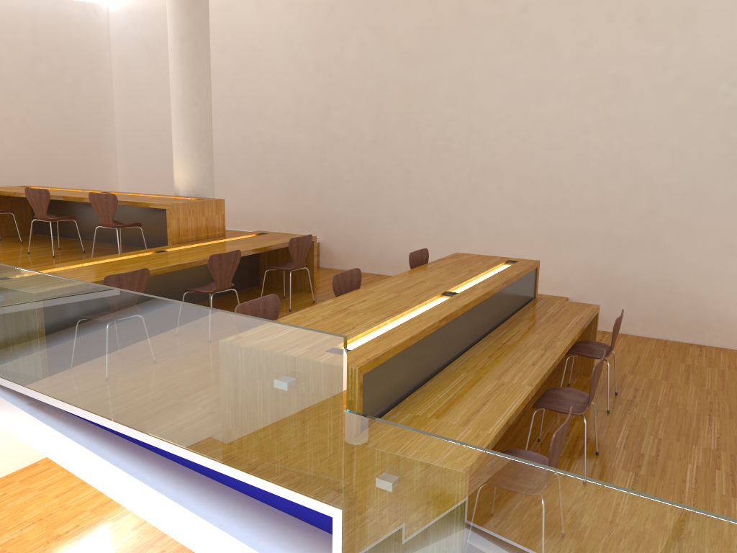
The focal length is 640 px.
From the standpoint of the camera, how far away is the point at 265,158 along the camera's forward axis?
8.40 metres

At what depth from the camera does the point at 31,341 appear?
154 inches

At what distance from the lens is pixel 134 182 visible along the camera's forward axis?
963 cm

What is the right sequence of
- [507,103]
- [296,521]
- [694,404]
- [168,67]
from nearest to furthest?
1. [296,521]
2. [694,404]
3. [507,103]
4. [168,67]

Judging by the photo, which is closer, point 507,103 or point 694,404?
point 694,404

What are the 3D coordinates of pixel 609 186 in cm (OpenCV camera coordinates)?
(243, -91, 643)

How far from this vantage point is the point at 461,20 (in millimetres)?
6866

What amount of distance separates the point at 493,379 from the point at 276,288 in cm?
389

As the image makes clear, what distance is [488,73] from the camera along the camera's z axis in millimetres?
6824

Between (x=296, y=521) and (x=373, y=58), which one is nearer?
(x=296, y=521)

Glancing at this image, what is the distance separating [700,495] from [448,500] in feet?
6.18

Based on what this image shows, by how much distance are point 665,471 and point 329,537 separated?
2.04 m

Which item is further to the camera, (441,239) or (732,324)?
(441,239)

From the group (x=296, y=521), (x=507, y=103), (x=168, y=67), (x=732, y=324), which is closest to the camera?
(x=296, y=521)

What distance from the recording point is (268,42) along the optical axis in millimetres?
8079

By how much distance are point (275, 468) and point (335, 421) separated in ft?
1.51

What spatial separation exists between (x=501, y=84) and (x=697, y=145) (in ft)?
6.65

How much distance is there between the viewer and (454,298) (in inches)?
159

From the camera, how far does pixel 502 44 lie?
22.0ft

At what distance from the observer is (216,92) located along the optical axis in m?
8.60

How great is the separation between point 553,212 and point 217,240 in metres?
3.49

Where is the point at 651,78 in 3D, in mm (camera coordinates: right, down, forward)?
(2703, -1886, 6092)

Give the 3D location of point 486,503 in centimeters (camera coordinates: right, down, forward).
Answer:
(43, 84, 235)
